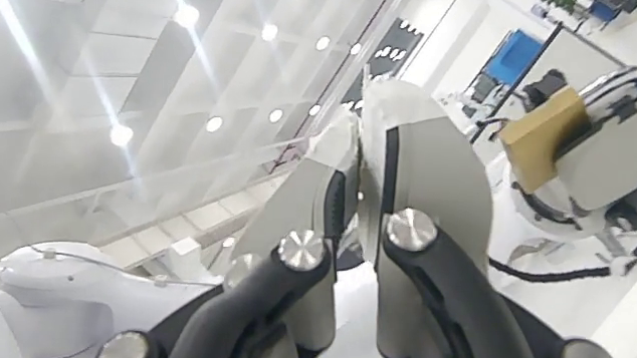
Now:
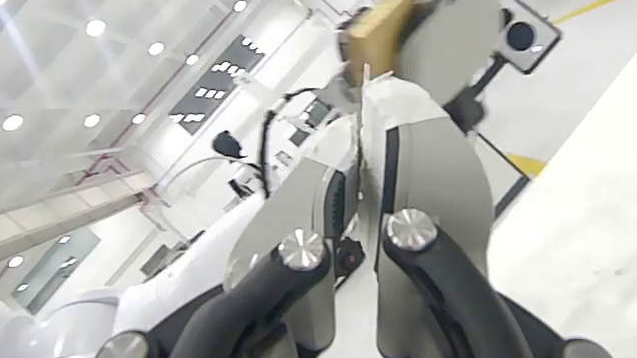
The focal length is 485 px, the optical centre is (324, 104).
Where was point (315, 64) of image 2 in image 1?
[477, 36]
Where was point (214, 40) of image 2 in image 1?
[374, 27]
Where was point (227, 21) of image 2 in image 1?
[384, 7]
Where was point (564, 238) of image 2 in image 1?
out of view
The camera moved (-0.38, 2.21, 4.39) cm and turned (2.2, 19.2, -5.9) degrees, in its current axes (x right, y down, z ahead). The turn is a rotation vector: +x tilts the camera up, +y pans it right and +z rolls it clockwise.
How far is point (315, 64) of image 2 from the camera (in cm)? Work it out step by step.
Match in image 1: (477, 36)
Lens distortion: small
With the camera's turn undone = (477, 36) rotated by (-2.2, -19.2, 5.9) degrees = (315, 65)
Shift in y = 65 − 64 = 1 px, too small to triangulate
Depth ≈ 648.4 cm
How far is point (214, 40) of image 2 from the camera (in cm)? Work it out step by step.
Match in image 1: (374, 27)
Lens distortion: small
With the camera's turn undone = (374, 27) rotated by (-2.2, -19.2, 5.9) degrees = (217, 42)
Shift in x = 217 − 214 = 3 px, too small to triangulate
Depth ≈ 673.3 cm
